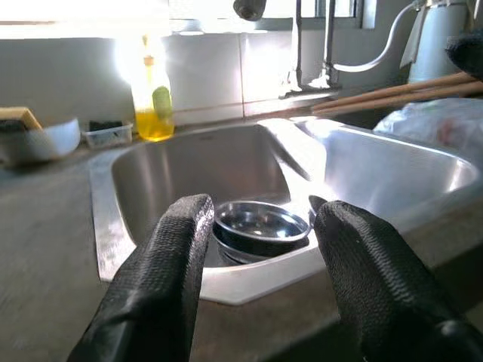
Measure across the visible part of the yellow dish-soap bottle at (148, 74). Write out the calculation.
Real size ≈ 19.0 cm
Opposite edges: (143, 35), (158, 140)
Size in pixels = √((158 - 143)² + (140 - 35)²) = 106 px
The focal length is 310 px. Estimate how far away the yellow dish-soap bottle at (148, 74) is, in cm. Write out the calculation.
Depth = focal length · real size / size in pixels = 310 · 19.0 / 106 = 55.6 cm
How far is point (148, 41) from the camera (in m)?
0.557
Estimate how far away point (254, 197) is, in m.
0.717
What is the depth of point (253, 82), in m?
0.731
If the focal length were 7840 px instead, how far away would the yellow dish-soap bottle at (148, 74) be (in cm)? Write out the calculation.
Depth = focal length · real size / size in pixels = 7840 · 19.0 / 106 = 1405.3 cm
